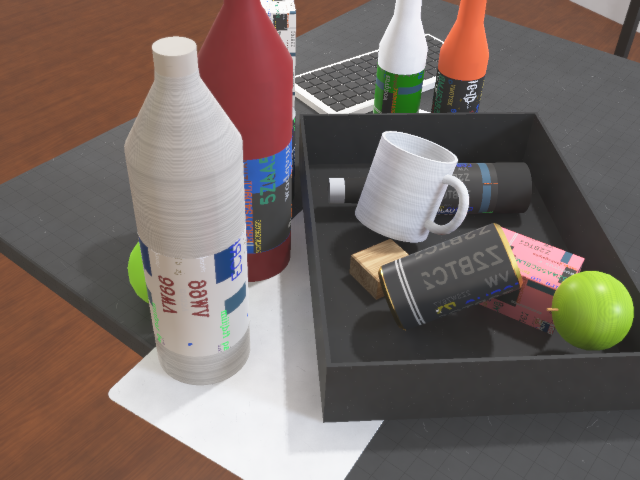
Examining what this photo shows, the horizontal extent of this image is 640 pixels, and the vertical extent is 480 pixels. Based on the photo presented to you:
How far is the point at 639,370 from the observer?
627 mm

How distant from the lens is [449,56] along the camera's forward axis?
2.903 ft

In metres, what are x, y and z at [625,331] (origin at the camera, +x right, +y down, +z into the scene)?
(0.265, 0.079, 0.634)

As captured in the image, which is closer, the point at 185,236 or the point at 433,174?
the point at 185,236

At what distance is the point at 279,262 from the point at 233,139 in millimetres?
256

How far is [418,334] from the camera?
28.39 inches

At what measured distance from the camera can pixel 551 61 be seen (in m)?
1.202

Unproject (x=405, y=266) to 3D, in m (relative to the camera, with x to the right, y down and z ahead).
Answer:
(0.079, 0.025, 0.678)

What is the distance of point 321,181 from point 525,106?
1.215ft

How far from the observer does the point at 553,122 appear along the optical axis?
1.052 meters

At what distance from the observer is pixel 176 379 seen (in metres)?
0.670

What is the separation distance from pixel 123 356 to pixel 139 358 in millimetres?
42

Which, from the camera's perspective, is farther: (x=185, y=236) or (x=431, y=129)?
(x=431, y=129)

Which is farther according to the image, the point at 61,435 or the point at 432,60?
the point at 61,435

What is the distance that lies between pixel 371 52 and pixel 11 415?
1221 millimetres

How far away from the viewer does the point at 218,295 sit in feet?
1.977

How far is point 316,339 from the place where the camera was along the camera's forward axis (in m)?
0.699
